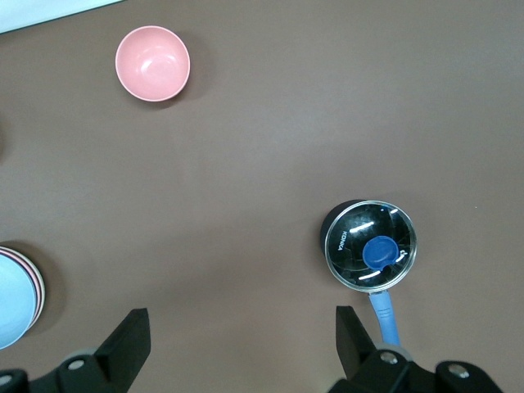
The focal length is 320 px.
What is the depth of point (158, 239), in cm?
65.7
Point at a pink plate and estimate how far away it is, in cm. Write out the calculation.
Position in the image: (151, 61)
Opposite edges: (152, 25), (152, 101)
Apparent size = 101 - 25 = 76 px
Real size ≈ 13.6 cm
Depth = focal length · real size / apparent size = 320 · 13.6 / 76 = 57.3 cm
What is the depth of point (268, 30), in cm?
61.8
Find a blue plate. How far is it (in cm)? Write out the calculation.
Position in the image: (17, 290)
Opposite edges: (18, 264), (18, 339)
Apparent size = 339 - 264 = 75 px
Real size ≈ 14.9 cm
Depth = focal length · real size / apparent size = 320 · 14.9 / 75 = 63.6 cm
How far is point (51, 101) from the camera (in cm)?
62.8
